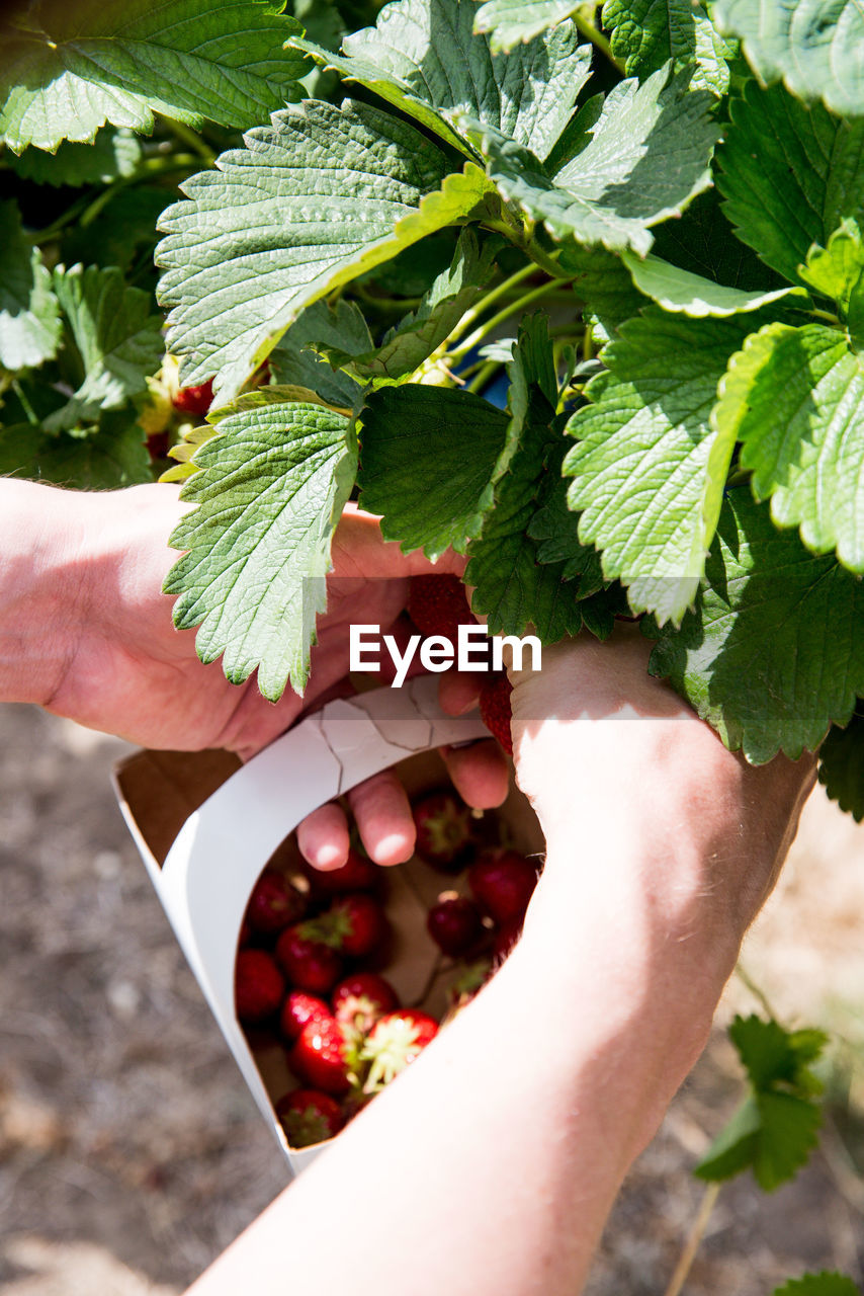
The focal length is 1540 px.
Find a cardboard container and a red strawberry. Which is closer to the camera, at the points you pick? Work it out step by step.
Cardboard container: at (254, 824), depth ≈ 65.6 cm
Red strawberry: at (396, 1045), depth ≈ 73.3 cm
Depths: 65.6 < 73.3
Closer: cardboard container
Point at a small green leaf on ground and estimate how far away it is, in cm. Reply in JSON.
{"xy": [770, 1106], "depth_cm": 78.8}
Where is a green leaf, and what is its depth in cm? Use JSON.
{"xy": [296, 227], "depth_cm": 49.3}
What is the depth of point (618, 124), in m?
0.493
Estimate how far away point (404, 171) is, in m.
0.507
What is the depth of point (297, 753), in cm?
67.2
